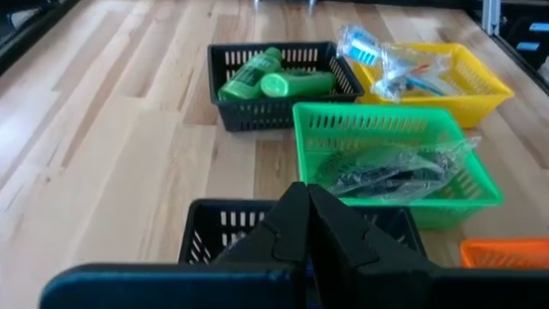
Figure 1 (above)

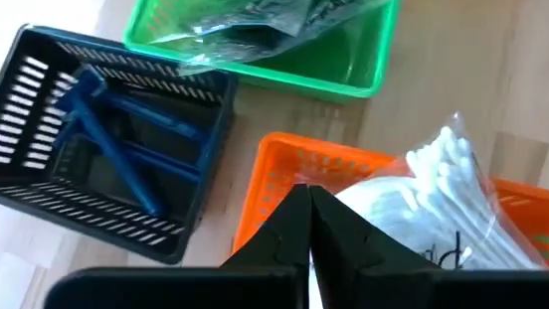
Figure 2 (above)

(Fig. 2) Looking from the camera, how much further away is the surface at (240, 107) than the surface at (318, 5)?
5.4 centimetres
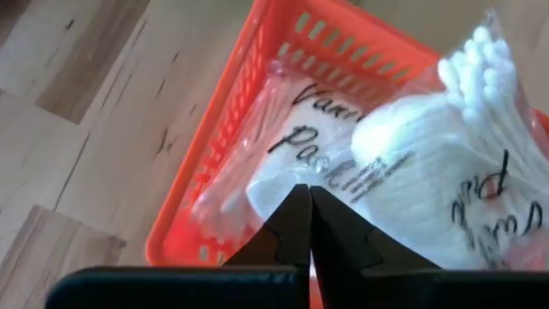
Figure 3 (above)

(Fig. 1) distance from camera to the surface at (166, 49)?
46.7 centimetres
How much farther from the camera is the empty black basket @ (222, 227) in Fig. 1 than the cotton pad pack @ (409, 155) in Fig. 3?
12.6 centimetres
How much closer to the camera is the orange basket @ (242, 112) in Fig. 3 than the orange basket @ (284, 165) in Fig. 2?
5.3 centimetres
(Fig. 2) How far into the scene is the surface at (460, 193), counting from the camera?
13.6 centimetres
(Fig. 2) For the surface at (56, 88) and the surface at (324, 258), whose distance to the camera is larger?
the surface at (56, 88)
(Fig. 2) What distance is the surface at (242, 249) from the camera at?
6.5 centimetres
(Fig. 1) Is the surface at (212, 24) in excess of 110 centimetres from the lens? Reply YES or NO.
NO
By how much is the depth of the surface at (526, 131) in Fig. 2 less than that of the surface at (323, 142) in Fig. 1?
12.1 centimetres
